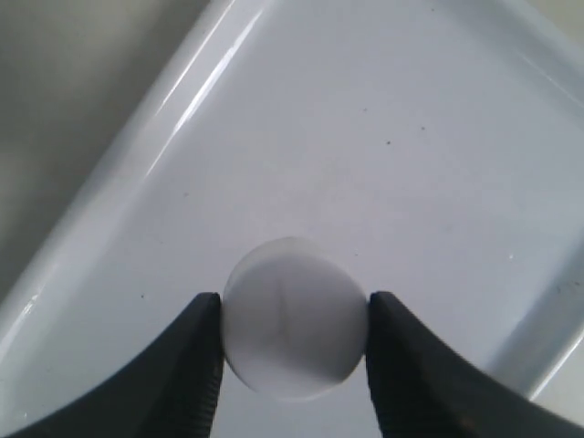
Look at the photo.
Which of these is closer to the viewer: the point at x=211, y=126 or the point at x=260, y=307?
The point at x=260, y=307.

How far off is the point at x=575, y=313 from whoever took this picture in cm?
18.5 cm.

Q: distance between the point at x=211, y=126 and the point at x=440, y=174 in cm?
9.1 cm.

